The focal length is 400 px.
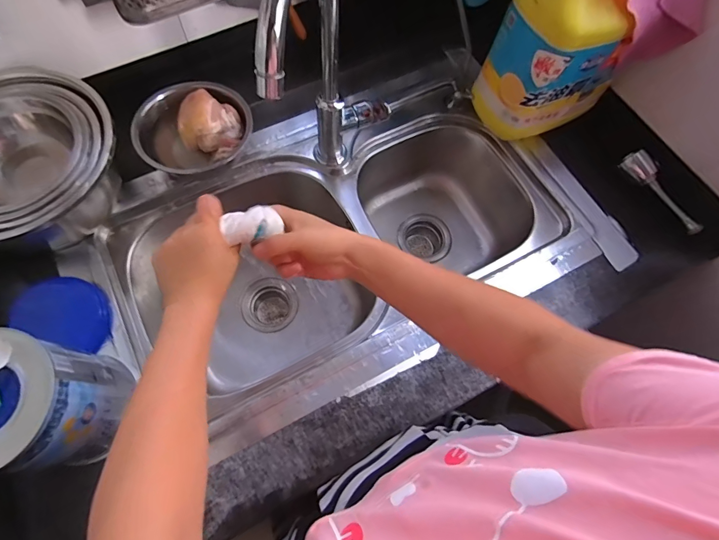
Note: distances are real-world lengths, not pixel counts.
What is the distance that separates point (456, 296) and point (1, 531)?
55.8 cm

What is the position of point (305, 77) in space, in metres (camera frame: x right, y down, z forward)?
(-0.100, -0.356, 0.743)

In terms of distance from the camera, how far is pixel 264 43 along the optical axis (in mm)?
317

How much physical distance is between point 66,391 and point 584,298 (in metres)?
0.662

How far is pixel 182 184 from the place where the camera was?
24.99 inches

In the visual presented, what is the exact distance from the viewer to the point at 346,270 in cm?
44.1

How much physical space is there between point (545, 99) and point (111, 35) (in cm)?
65.6

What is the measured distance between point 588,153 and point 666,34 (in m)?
0.254

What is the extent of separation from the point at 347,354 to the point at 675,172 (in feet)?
1.928

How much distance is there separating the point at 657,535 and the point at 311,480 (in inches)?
15.68

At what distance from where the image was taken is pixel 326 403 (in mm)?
534

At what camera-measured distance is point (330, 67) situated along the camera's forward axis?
1.711ft

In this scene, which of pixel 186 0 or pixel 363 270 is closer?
pixel 363 270

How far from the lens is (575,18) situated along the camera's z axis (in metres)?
0.507

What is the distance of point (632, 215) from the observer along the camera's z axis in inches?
30.07

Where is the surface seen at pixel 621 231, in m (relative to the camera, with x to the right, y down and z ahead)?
(0.414, -0.061, 0.664)

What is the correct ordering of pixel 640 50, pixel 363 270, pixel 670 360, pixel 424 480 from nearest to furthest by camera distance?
1. pixel 670 360
2. pixel 424 480
3. pixel 363 270
4. pixel 640 50

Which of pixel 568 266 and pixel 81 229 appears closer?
pixel 81 229

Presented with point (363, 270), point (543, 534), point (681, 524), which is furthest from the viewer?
point (363, 270)

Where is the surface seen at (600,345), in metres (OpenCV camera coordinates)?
(0.193, 0.061, 0.335)

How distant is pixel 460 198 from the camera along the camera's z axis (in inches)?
33.27

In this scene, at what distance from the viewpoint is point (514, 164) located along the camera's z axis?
71.9cm

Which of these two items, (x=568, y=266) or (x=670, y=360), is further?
(x=568, y=266)
